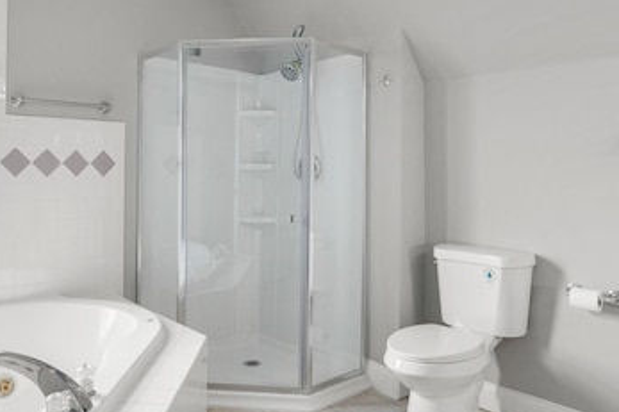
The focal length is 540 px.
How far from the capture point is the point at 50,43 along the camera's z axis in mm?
2523

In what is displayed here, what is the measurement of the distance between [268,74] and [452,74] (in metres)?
0.94

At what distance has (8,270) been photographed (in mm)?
2450

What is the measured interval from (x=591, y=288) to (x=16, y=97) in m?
2.72

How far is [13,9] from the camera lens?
7.82 feet

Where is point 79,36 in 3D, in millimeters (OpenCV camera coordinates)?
(-1187, -873, 2627)

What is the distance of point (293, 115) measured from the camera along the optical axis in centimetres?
287

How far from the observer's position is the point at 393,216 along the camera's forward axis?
293cm

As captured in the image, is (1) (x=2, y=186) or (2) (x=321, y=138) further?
(2) (x=321, y=138)

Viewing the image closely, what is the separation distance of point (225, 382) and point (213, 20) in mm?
2123

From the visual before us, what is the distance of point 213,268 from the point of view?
2962 mm

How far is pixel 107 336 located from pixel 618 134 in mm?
2315

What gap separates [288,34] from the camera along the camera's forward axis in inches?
127

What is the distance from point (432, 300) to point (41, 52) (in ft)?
7.84

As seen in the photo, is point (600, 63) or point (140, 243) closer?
point (600, 63)

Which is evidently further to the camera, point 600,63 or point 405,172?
point 405,172

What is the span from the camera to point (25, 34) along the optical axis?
243 centimetres

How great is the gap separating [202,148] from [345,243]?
930 mm

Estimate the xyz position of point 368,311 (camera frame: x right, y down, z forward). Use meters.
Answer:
(0.30, 0.57, 3.09)

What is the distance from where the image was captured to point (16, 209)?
2.46 meters

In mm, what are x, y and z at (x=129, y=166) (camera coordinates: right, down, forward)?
(-992, -215, 2869)
